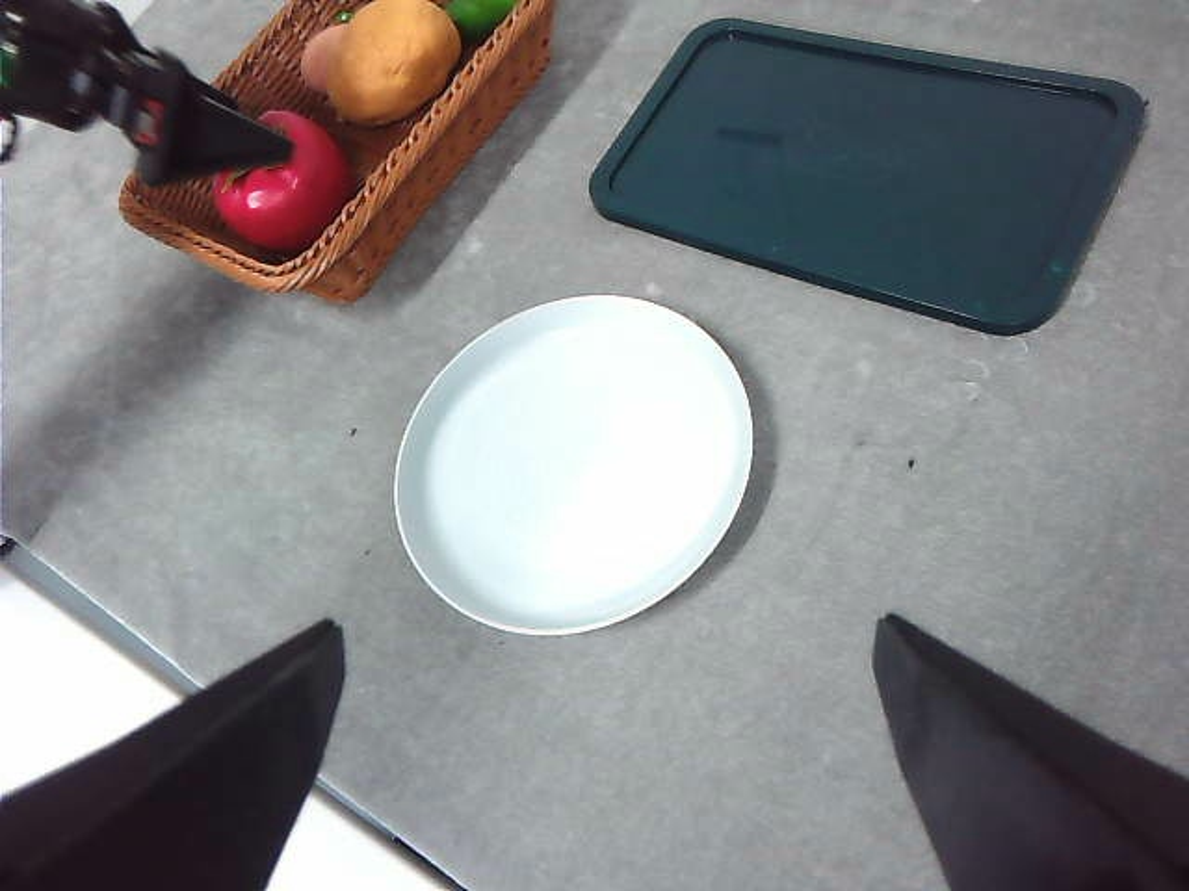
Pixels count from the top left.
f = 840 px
If the robot turned its wrist camera as little as possible so that the brown wicker basket seen at (x=405, y=158) ended up dead centre, would it turn right or left?
Answer: left
Which way, left or right, should you tell someone standing in front of the camera and facing it to turn so the dark tray seen at (x=931, y=184) is straight ahead?
Answer: left
